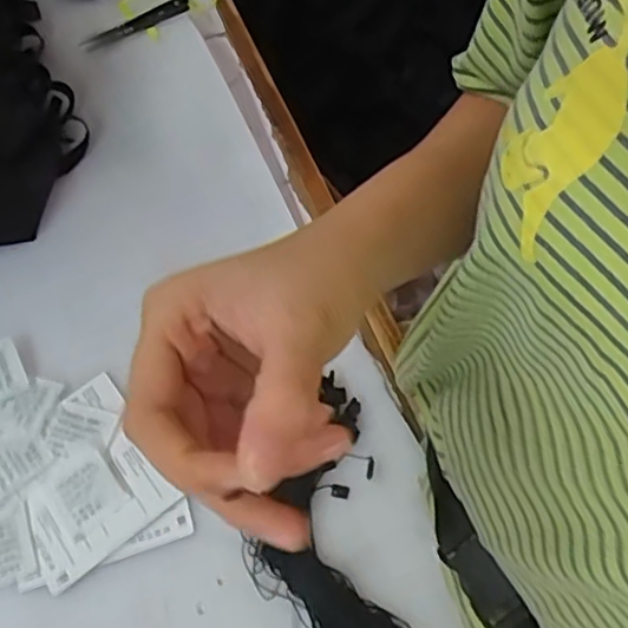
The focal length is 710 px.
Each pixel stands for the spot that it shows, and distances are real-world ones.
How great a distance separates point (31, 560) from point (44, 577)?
0.042 ft

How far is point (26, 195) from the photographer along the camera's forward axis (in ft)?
1.598

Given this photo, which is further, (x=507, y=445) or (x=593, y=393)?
(x=507, y=445)

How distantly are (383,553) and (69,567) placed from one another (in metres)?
0.176

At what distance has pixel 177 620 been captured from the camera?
393 millimetres

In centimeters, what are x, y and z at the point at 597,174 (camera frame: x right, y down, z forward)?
(8.6, -4.3, 21.6)

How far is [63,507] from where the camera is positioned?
42.1 centimetres

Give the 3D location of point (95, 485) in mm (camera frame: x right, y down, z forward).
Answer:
(-129, 100, 423)

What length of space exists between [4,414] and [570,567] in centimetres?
33.9

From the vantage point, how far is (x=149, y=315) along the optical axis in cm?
23.5

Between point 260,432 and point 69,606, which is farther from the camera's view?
point 69,606

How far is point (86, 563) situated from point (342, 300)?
0.257 meters

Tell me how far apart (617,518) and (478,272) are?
98mm

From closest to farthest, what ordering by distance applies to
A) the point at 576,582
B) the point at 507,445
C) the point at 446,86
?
the point at 576,582
the point at 507,445
the point at 446,86

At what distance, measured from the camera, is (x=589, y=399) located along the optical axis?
0.248 m

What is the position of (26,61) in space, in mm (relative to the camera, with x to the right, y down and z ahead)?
(-243, -213, 581)

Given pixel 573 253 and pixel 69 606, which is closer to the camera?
pixel 573 253

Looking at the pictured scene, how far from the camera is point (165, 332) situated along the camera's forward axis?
232mm

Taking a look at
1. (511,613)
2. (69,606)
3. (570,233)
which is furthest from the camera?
(69,606)

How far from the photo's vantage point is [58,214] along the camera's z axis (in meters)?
0.526

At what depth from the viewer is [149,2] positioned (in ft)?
1.988

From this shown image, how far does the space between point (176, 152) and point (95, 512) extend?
280 mm

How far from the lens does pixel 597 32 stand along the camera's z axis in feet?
0.711
